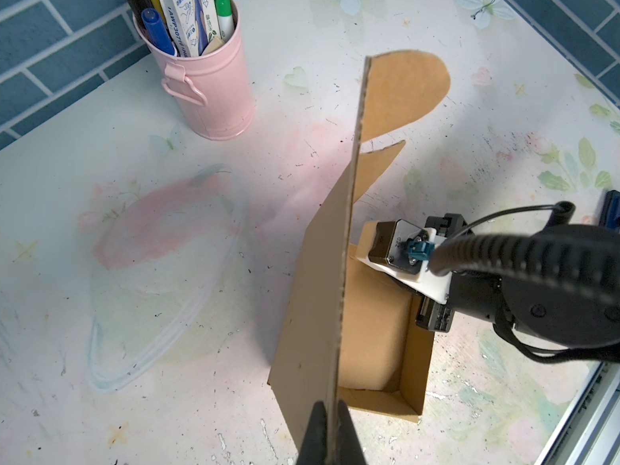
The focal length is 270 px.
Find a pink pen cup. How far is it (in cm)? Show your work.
Position in the image: (206, 81)
Edge pixels: (161, 80), (246, 66)
Size in pixels = √((246 − 161)² + (80 − 66)²) = 86 px
Actual size ≈ 8.7 cm
Depth = focal length × actual size / size in pixels = 270 × 8.7 / 86 = 27.3 cm
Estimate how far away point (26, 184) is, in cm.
32.2
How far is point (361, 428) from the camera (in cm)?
31.3
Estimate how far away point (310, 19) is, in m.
0.417
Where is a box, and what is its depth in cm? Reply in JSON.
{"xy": [352, 354], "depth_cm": 32.1}
